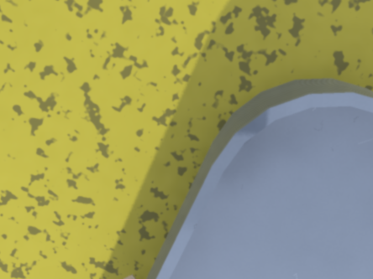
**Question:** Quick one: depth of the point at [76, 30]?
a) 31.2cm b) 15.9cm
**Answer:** b

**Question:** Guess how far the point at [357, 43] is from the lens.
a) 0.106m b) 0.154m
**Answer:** b

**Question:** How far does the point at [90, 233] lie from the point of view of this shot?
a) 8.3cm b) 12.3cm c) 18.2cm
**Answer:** c

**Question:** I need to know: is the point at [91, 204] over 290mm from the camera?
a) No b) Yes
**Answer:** a

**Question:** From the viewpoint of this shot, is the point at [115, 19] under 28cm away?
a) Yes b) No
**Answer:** a

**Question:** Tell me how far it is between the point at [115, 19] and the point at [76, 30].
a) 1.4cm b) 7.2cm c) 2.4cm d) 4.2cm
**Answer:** a

